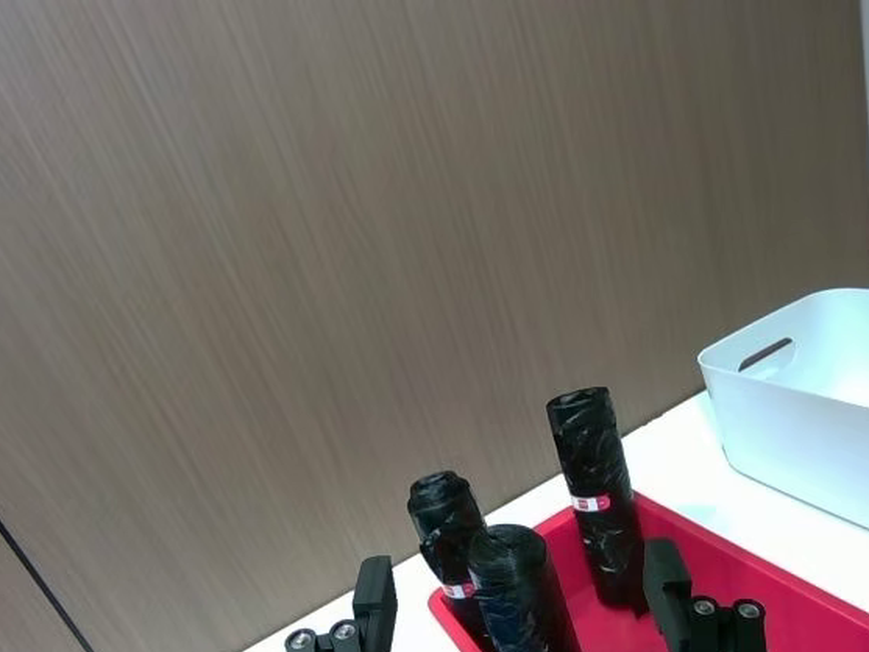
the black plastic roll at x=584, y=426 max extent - 16.2 cm
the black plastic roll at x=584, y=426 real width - 4.4 cm
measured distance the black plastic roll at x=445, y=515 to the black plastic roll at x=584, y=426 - 11.3 cm
